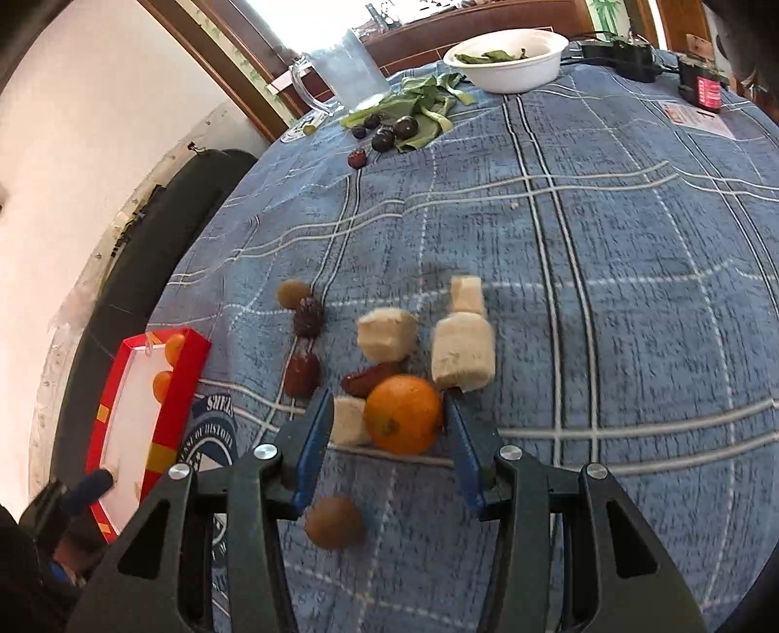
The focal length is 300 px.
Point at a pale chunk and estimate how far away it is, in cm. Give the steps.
Pixel: (385, 330)
Edges: (357, 336), (416, 334)
Size in the image = sqrt((416 - 357)^2 + (336 - 334)^2) = 59 px
True size: about 2.7 cm
Distance from the camera = focal length * true size / size in the image = 300 * 2.7 / 59 = 13.7 cm
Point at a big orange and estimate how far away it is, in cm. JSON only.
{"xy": [404, 409], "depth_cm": 10.5}
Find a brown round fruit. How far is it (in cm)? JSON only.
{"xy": [334, 519], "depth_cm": 10.2}
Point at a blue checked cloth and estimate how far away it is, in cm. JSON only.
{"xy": [618, 233], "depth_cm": 11.9}
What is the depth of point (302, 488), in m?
0.071
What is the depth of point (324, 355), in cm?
17.5
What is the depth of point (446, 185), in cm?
19.7
